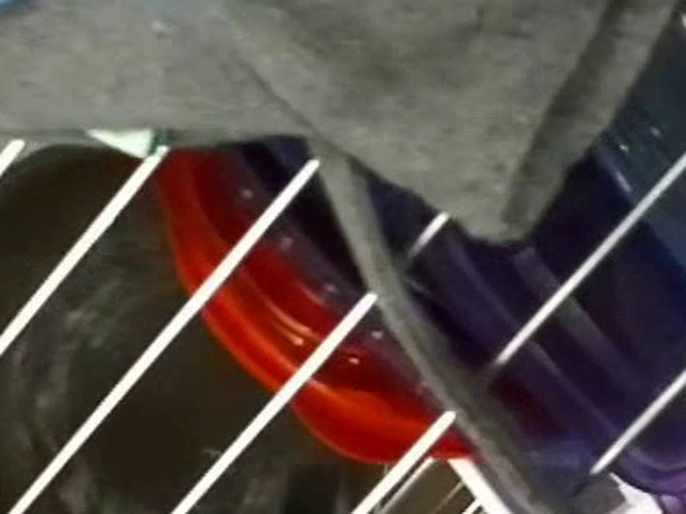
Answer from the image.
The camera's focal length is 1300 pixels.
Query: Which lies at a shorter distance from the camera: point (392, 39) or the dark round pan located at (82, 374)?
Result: point (392, 39)
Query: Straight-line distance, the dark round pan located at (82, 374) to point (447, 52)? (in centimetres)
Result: 44.5 centimetres
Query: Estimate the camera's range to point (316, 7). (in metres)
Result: 0.258 metres
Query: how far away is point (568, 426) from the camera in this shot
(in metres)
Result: 0.394 metres
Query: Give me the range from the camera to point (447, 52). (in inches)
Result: 9.6 inches
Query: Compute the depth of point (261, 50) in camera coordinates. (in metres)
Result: 0.247 metres
